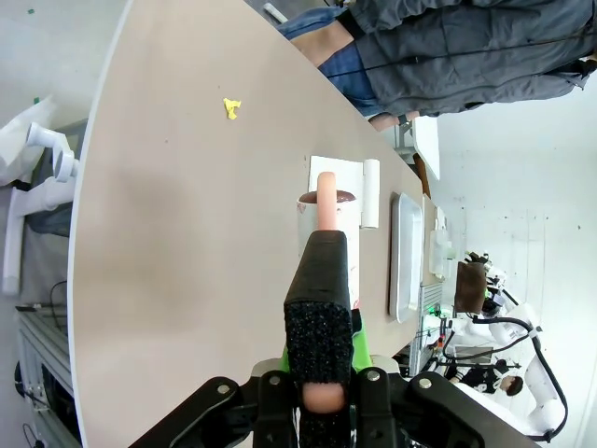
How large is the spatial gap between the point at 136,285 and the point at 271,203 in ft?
0.707

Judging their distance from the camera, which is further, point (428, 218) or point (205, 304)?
point (428, 218)

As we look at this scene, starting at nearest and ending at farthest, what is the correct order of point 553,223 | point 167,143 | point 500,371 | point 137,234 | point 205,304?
point 137,234, point 167,143, point 205,304, point 500,371, point 553,223

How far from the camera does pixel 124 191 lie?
25.8cm

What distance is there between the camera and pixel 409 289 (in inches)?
42.36

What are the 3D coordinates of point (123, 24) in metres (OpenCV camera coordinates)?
(-0.159, -0.186, 0.239)

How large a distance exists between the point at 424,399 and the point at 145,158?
279mm

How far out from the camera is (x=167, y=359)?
0.953 ft

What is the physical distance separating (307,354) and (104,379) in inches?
8.93

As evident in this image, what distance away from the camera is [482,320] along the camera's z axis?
1.088 meters

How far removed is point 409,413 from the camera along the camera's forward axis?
3.83 inches

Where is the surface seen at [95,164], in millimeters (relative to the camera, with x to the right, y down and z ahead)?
(-162, -52, 234)

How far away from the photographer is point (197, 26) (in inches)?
12.38

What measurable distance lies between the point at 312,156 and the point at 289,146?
0.068 m

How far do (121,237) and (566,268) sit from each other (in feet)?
14.035

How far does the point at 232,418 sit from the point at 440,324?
2.385 meters

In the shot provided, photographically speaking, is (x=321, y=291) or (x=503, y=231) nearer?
(x=321, y=291)

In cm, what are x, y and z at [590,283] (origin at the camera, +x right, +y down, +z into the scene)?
(332.2, 61.6, 279.7)

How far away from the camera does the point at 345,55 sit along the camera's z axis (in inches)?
27.34

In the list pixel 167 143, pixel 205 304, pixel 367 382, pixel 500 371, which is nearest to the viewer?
pixel 367 382

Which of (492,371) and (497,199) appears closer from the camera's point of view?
(492,371)

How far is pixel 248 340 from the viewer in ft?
1.289

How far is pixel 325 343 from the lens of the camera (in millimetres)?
101
